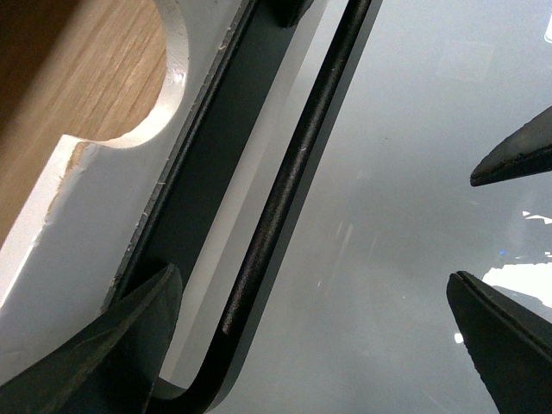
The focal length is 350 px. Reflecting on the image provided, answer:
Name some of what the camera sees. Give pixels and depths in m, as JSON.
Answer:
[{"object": "black bar handle", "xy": [285, 197], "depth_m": 0.091}]

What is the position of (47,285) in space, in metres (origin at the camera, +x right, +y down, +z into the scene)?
(-0.048, 0.015, 0.072)

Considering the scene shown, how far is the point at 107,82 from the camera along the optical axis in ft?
0.546

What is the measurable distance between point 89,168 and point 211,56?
48 millimetres

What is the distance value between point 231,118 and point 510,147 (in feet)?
0.294

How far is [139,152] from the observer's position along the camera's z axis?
8.4cm

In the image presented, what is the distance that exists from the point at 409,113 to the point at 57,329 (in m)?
0.273

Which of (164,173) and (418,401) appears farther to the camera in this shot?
(418,401)

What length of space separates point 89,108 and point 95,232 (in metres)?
0.114

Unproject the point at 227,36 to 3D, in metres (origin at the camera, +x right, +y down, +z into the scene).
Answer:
(-0.014, -0.051, 0.100)

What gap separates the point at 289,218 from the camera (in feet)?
0.305

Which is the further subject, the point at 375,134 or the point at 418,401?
the point at 375,134

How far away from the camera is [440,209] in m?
0.245

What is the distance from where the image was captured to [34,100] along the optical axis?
0.175m

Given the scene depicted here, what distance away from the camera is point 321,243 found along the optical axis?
263mm

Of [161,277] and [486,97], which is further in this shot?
[486,97]

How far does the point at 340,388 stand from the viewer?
8.96 inches

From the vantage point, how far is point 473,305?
0.285 feet
